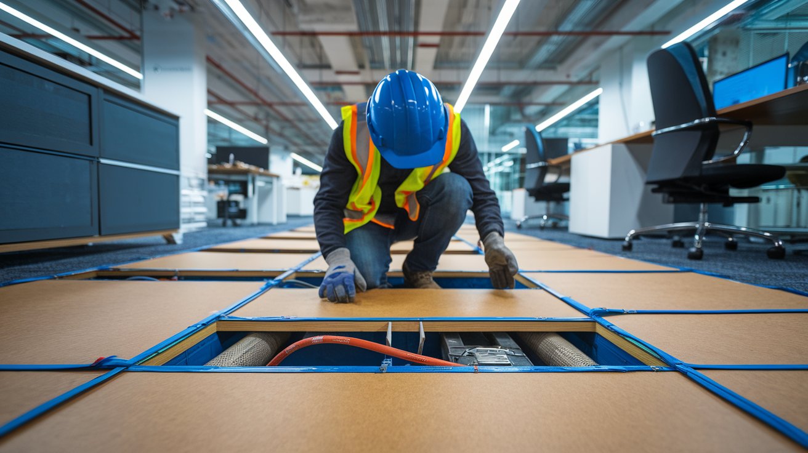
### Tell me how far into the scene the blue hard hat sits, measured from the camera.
1.09 m

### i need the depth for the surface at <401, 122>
1.09 m

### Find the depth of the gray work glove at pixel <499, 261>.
1.25 m

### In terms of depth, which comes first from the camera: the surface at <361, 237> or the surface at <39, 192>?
the surface at <361, 237>

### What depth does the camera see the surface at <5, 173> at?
1.72 m

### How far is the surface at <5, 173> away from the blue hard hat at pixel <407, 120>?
1.75 m

